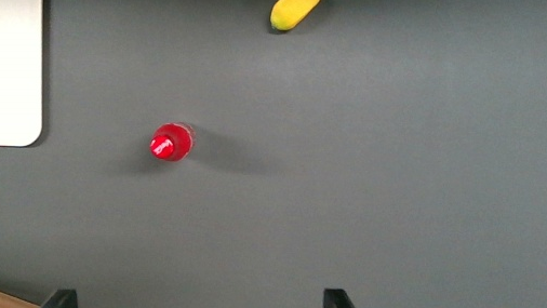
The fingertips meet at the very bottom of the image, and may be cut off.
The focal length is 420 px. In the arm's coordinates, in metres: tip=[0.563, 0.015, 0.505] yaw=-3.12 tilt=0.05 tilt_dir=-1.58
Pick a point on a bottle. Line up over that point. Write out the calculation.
Bottle: pixel (172, 139)
Spot straight below the gripper: (217, 163)
Offset right in the picture ≈ -0.049 m
Offset up in the picture ≈ 0.046 m
Picture right, in the arm's axes = (cos(yaw), sin(yaw)) = (cos(-3.12), sin(-3.12)) = (-1.000, -0.022)
Picture up, in the arm's axes = (-sin(yaw), cos(yaw)) = (0.022, -1.000)
Move = offset right · picture right + offset up · picture up = -0.049 · (-1.000, -0.022) + 0.046 · (0.022, -1.000) = (0.050, -0.045) m
Goal = tip + move = (0.563, 0.015) + (0.050, -0.045) = (0.613, -0.030) m
Distance to move = √(0.050² + (-0.045)²) = 0.067 m
Lined up before moving (within 0.02 m)? 0.067 ≥ 0.02, so no
